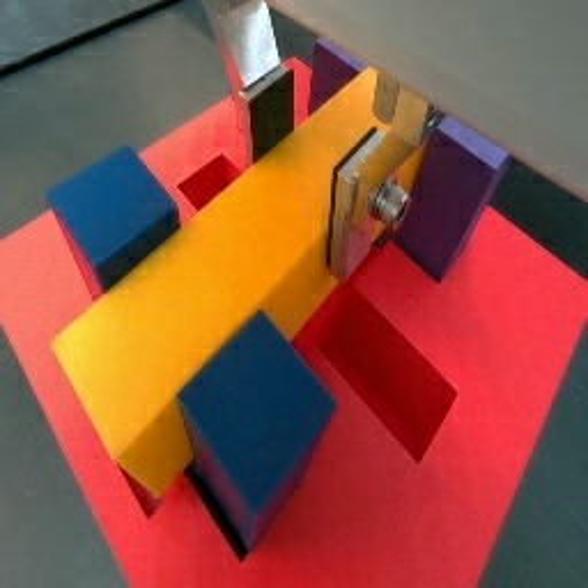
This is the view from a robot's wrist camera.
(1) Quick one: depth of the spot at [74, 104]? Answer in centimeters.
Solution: Measured from the camera, the spot at [74, 104] is 32 centimeters away.
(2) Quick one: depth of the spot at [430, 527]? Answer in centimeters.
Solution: Measured from the camera, the spot at [430, 527] is 13 centimeters away.
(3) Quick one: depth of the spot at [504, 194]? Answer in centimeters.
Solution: Measured from the camera, the spot at [504, 194] is 27 centimeters away.
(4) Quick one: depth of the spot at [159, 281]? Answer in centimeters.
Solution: Measured from the camera, the spot at [159, 281] is 11 centimeters away.
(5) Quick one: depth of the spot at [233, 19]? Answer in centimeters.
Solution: Measured from the camera, the spot at [233, 19] is 11 centimeters away.
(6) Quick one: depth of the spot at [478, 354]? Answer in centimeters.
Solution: Measured from the camera, the spot at [478, 354] is 17 centimeters away.
